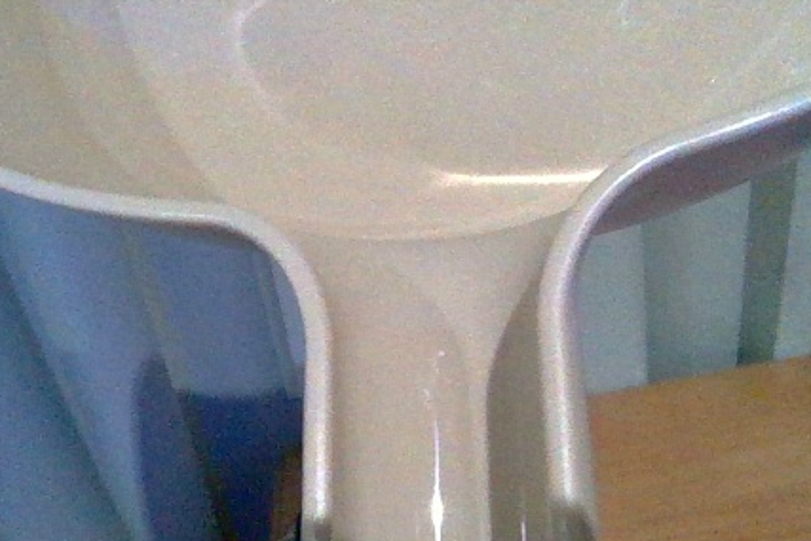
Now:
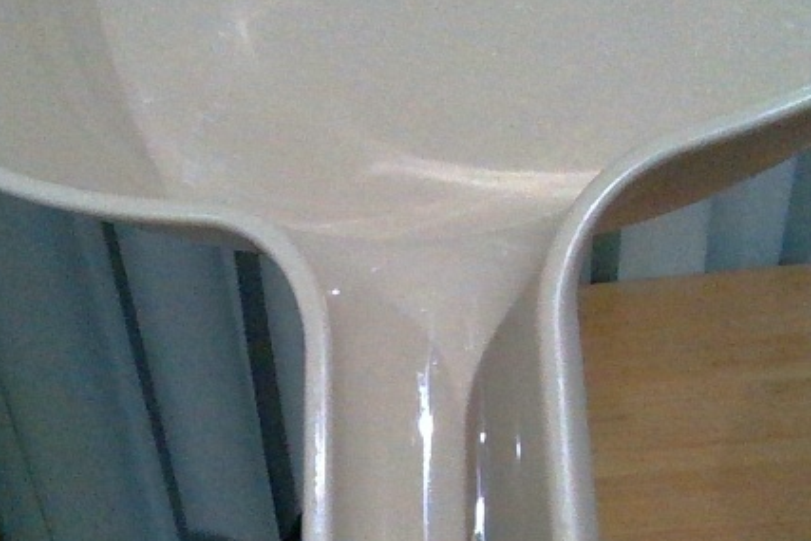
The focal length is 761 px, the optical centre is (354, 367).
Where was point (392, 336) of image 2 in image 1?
moved
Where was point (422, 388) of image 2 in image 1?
moved
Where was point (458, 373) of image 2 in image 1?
moved
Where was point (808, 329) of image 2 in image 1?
[771, 480]
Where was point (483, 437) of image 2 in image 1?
moved
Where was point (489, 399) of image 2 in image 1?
moved
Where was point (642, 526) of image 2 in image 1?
out of view
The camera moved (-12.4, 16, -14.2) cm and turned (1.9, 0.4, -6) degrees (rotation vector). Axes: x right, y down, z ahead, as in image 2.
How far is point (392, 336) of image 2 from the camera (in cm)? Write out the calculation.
In image 1: it moved, so can't triangulate
Estimated depth ≈ 9.4 cm
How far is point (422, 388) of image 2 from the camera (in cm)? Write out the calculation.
In image 1: it moved, so can't triangulate
Estimated depth ≈ 9.1 cm
